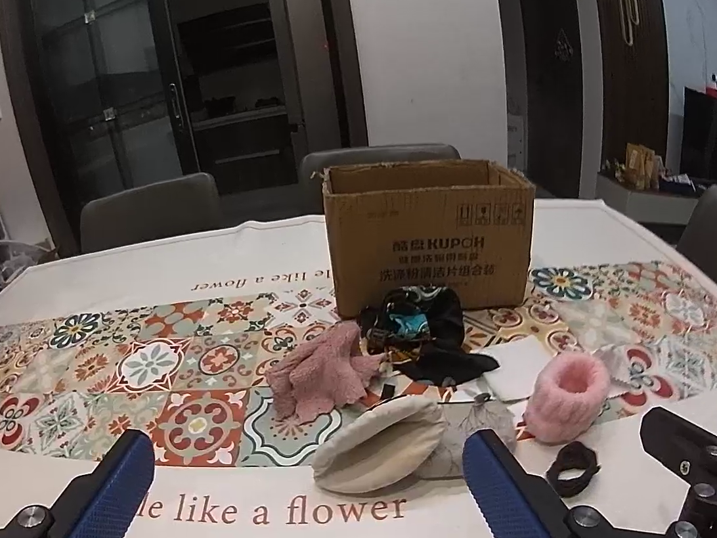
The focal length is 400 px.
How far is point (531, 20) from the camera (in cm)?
236.3
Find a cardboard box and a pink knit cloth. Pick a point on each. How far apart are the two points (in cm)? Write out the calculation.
Cardboard box: pixel (452, 223), depth ≈ 39.4 cm
Pink knit cloth: pixel (325, 374), depth ≈ 36.3 cm
Difference across the image ≈ 20.2 cm
Depth difference = 39.4 − 36.3 = 3.1 cm
Distance = √(difference across the image² + depth difference²) = √(20.2² + 3.1²) = 20.4 cm
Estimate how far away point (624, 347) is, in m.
0.356
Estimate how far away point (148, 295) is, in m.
0.622
